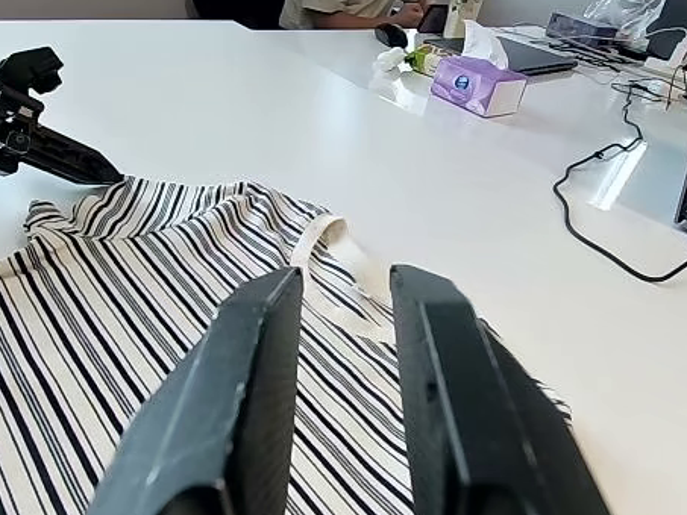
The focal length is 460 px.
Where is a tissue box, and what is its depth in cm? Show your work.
Location: (487, 90)
Endpoints: (436, 70), (518, 102)
Apparent span = sqrt((518 - 436)**2 + (102 - 70)**2) = 88 px
Actual span ~ 14.8 cm
Distance = focal length * actual span / apparent span = 460 * 14.8 / 88 = 77.4 cm
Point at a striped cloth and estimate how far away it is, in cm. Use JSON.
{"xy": [15, 365], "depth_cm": 25.7}
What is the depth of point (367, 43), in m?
1.000
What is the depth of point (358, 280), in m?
0.374
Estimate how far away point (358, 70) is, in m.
0.842
